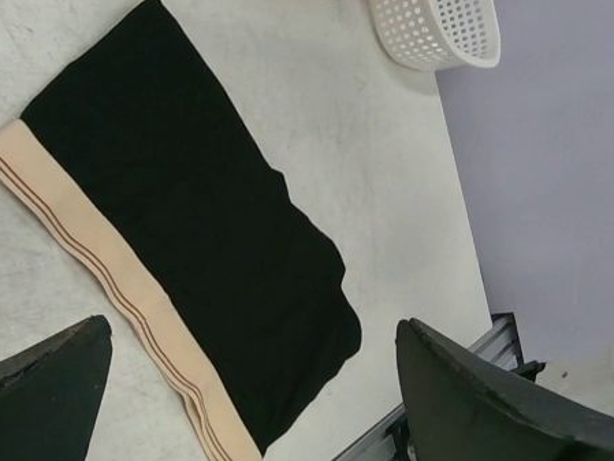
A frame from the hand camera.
If the cloth at pixel <134, 157> swapped spots with whatever lies at the centre of the frame, would the cloth at pixel <134, 157> head left or right?
right
Would cropping away the right half of this picture keep the part of the white basket at pixel <432, 6> in view?
no
Sharing only one half of the picture, left or right, which half would mostly show the white basket at pixel <432, 6>?
right
